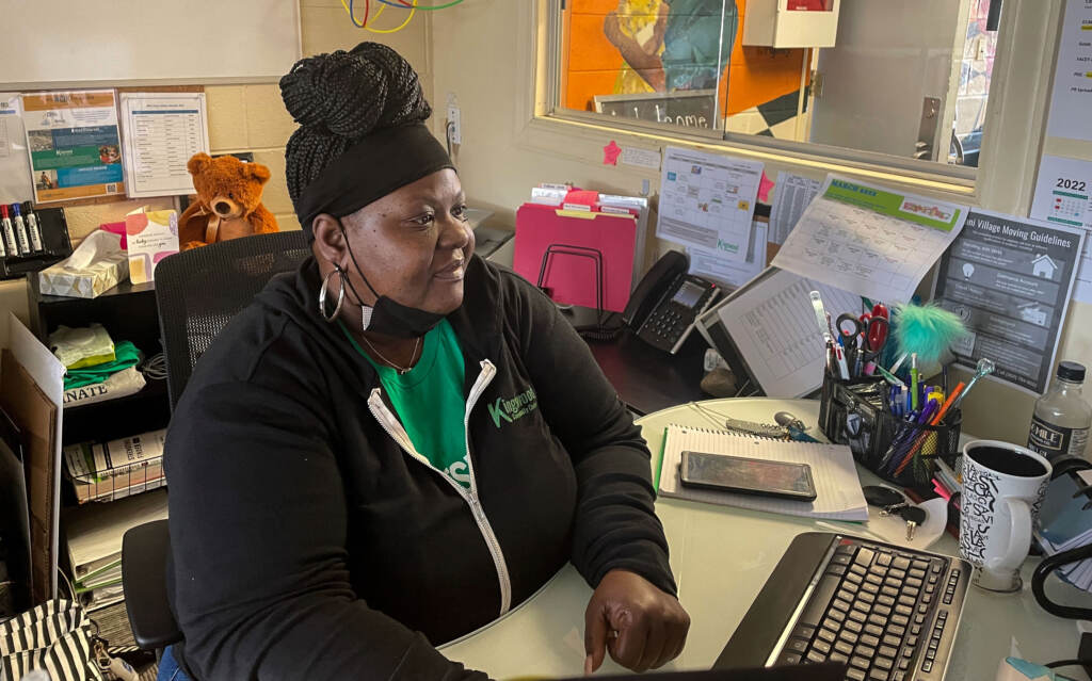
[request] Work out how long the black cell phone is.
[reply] 0.15 m
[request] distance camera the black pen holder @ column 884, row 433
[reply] 1.41 m
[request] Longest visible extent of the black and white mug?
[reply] 0.14 m
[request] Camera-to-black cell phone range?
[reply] 1.38 m
